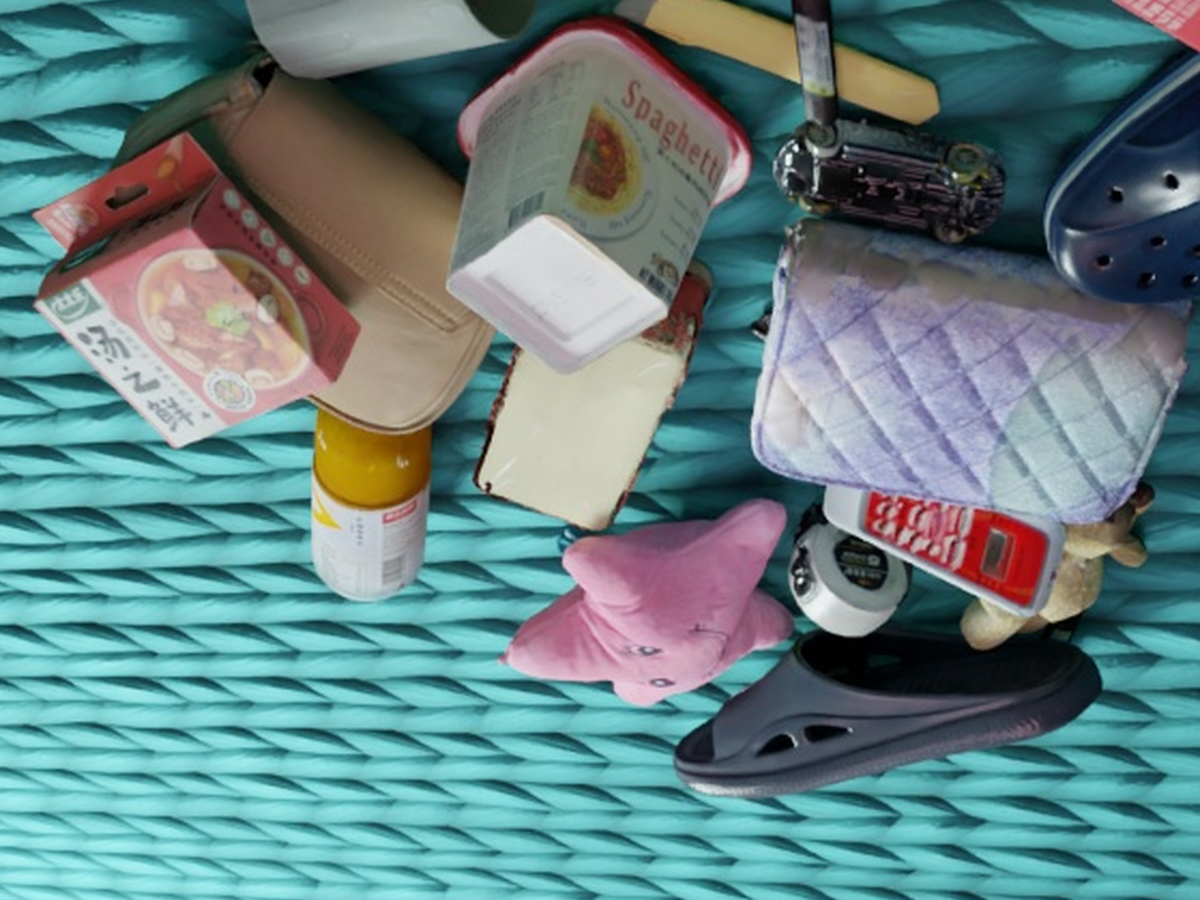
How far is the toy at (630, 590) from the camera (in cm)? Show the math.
Edges: (502, 661), (779, 601)
Physical size ~ 16.4 cm
Apparent size = sqrt((779 - 502)**2 + (661 - 601)**2) = 283 px
Focal length ~ 1970 px
Distance from the camera = focal length * physical size / apparent size = 1970 * 16.4 / 283 = 114.2 cm
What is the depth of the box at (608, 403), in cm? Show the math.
Edges: (695, 262), (592, 531)
Physical size ~ 15.0 cm
Apparent size = sqrt((695 - 592)**2 + (531 - 262)**2) = 288 px
Distance from the camera = focal length * physical size / apparent size = 1970 * 15.0 / 288 = 102.6 cm
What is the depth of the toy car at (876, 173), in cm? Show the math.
Edges: (776, 153), (1002, 201)
Physical size ~ 10.6 cm
Apparent size = sqrt((1002 - 776)**2 + (201 - 153)**2) = 231 px
Distance from the camera = focal length * physical size / apparent size = 1970 * 10.6 / 231 = 90.4 cm
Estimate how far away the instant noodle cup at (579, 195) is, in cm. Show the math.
Edges: (678, 68), (482, 319)
Physical size ~ 14.4 cm
Apparent size = sqrt((678 - 482)**2 + (319 - 68)**2) = 318 px
Distance from the camera = focal length * physical size / apparent size = 1970 * 14.4 / 318 = 89.2 cm
